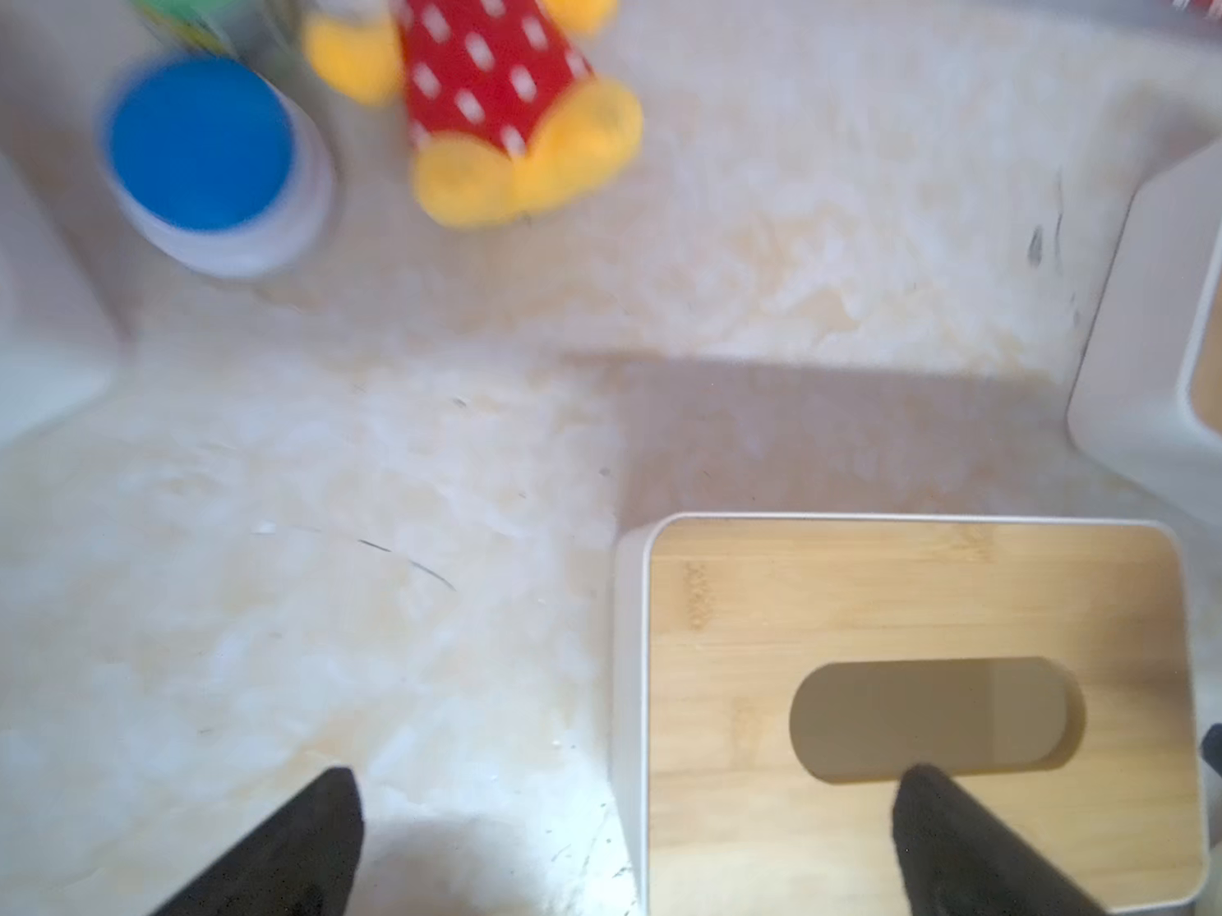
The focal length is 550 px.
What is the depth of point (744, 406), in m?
0.294
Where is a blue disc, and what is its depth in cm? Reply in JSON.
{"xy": [198, 131], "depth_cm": 23.2}
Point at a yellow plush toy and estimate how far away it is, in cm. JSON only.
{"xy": [527, 131], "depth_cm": 23.1}
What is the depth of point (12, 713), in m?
0.229
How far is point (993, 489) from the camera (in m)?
0.313
